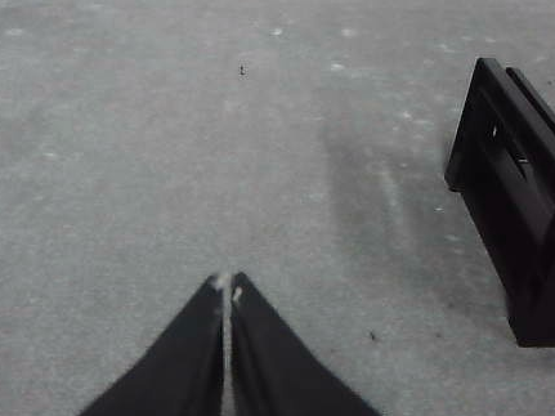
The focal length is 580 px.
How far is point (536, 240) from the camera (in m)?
0.247
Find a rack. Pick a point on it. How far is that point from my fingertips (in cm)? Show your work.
Where the fingertips would meet: pixel (231, 293), depth ≈ 12.3 cm
Rack: pixel (540, 217), depth ≈ 24.8 cm
Forward = object depth - fingertip depth = 24.8 - 12.3 = 12.5 cm
Right of the fingertips ≈ 13.1 cm
Down from the fingertips ≈ -0.2 cm
Distance = √(forward² + right² + down²) = √(12.5² + 13.1² + (-0.2)²) = 18.1 cm
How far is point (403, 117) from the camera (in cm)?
40.8
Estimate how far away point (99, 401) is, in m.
0.077
